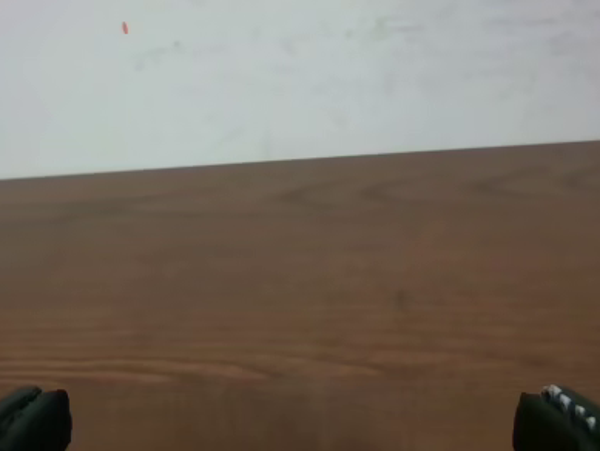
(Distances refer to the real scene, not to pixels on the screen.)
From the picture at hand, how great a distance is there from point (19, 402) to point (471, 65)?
0.57 metres

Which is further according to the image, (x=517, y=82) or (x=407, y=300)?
(x=517, y=82)

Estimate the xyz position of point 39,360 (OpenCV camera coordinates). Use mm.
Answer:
(-185, 96, 349)

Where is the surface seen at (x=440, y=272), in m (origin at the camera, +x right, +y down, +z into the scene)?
(0.112, 0.038, 0.401)

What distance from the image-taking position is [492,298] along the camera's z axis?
368mm

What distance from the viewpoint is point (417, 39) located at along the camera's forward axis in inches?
21.59

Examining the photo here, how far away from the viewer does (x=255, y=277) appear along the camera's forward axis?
416 millimetres

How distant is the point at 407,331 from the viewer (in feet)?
1.13

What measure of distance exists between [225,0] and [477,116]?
0.31 metres

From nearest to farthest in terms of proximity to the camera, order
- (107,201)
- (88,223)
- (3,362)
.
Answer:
(3,362)
(88,223)
(107,201)

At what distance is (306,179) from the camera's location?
22.36 inches

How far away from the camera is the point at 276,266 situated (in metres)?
0.43

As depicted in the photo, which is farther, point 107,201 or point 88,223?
point 107,201

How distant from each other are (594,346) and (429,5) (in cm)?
37.9

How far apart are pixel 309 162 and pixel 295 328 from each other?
0.29m

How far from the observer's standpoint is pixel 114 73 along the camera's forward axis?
0.57 metres

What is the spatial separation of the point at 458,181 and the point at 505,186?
46 millimetres

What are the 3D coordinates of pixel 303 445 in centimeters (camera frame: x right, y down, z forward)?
(0.2, 12.2, 27.4)

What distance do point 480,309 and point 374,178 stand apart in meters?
0.23

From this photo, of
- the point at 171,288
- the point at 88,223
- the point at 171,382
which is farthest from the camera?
the point at 88,223

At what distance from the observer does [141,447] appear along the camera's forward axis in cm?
28.0

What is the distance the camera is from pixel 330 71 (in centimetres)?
56.7

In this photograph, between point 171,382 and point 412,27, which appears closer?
point 171,382
